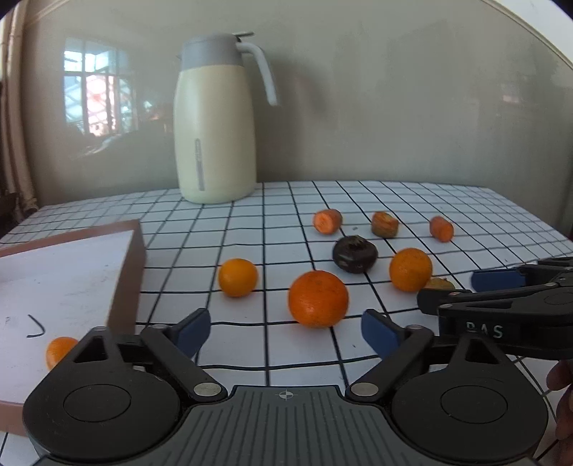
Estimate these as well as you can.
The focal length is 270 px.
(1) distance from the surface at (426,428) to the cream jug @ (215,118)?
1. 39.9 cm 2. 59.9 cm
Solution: 1. 39.9 cm
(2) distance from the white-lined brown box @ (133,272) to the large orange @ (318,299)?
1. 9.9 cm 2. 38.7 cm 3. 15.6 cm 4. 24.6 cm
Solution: 3. 15.6 cm
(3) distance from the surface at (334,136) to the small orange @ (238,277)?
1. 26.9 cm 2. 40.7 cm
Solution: 2. 40.7 cm
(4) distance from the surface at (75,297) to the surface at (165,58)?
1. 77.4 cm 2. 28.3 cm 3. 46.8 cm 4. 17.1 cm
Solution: 3. 46.8 cm
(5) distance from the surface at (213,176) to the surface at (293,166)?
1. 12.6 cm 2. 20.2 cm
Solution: 2. 20.2 cm
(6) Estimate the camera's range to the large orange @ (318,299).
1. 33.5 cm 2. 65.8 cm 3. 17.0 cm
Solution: 3. 17.0 cm
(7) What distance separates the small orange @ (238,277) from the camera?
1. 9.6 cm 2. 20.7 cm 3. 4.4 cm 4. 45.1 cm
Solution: 2. 20.7 cm
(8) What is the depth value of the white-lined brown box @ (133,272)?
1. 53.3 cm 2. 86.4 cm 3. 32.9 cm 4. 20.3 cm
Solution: 4. 20.3 cm
